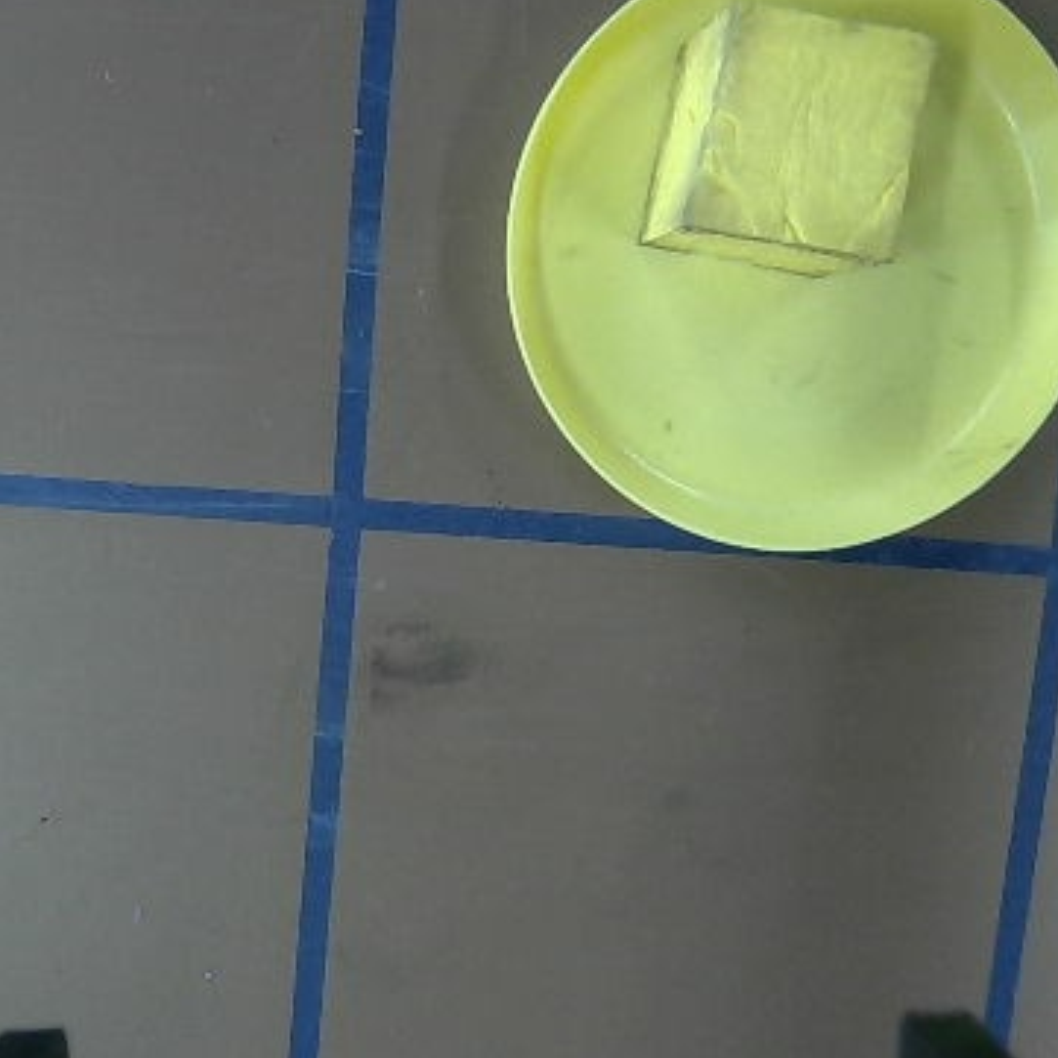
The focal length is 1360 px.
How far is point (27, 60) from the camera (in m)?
0.418
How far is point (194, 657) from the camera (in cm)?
44.4
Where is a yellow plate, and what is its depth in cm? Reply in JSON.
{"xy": [766, 408], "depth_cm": 43.5}
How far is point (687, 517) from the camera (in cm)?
42.3
